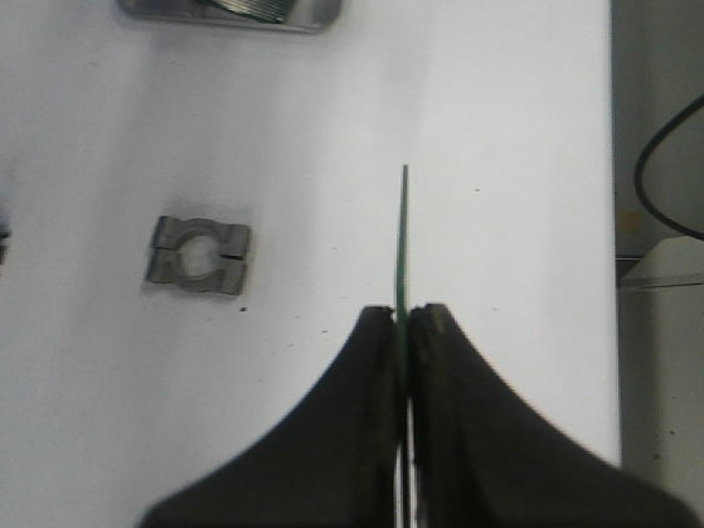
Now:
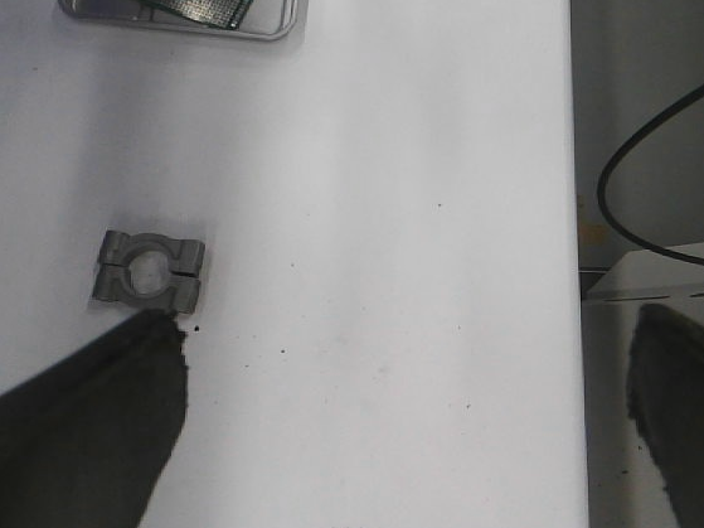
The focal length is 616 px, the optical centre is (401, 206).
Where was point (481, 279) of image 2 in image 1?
[515, 264]
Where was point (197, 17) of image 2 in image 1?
[245, 11]
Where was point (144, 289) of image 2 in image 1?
[194, 271]
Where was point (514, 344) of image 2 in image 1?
[547, 327]
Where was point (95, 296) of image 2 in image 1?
[148, 279]
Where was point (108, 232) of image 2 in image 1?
[161, 218]
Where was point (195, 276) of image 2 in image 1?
[242, 259]
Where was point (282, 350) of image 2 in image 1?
[324, 331]
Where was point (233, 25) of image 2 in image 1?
[280, 19]
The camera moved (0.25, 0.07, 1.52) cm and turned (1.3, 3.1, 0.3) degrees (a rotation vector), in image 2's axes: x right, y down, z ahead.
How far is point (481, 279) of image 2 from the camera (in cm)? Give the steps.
In image 1: (515, 264)
Lens distortion: small
Corrected for the turn = (515, 264) rotated by (-1.3, -3.1, -0.3) degrees = (481, 277)
Parallax in y = 277 − 279 = -2 px, too small to triangulate
Depth by eye ≈ 35.3 cm
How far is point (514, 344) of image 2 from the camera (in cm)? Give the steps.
In image 1: (547, 327)
Lens distortion: small
Corrected for the turn = (547, 327) rotated by (-1.3, -3.1, -0.3) degrees = (513, 339)
Parallax in y = 339 − 344 = -5 px, too small to triangulate
Depth by eye ≈ 34.2 cm
